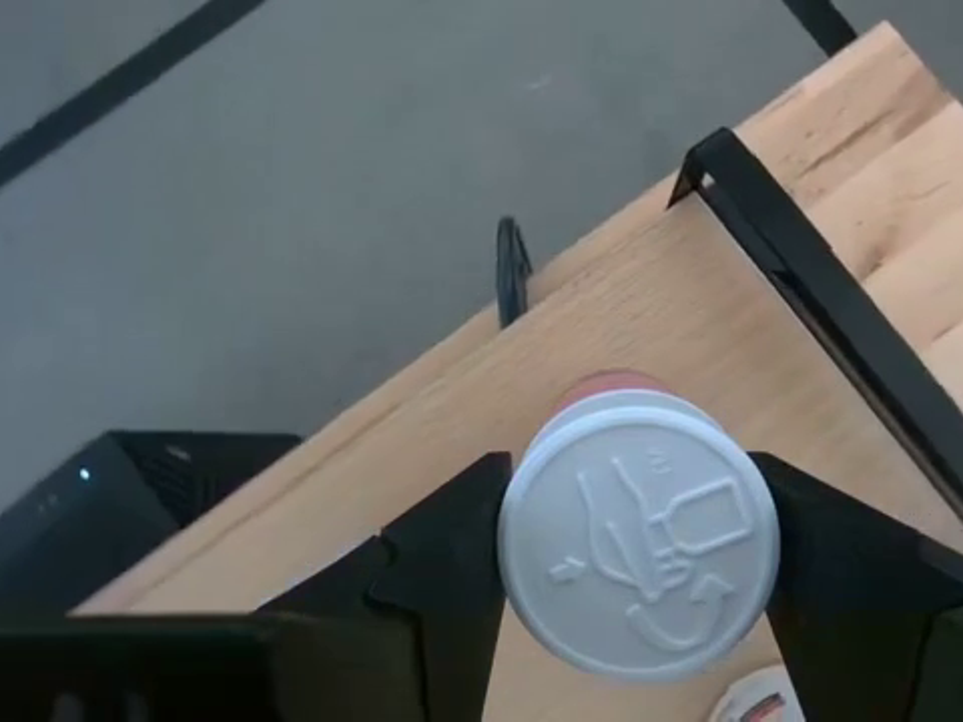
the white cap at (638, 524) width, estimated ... 39 mm
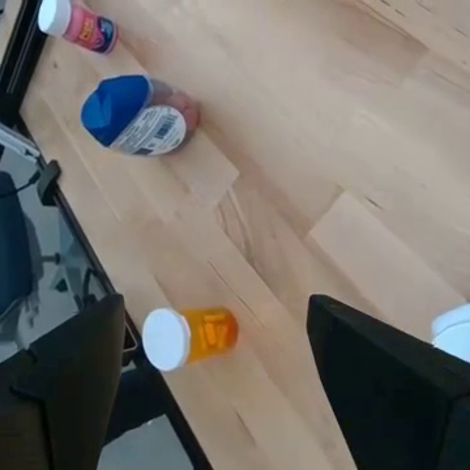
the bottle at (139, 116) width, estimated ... 90 mm
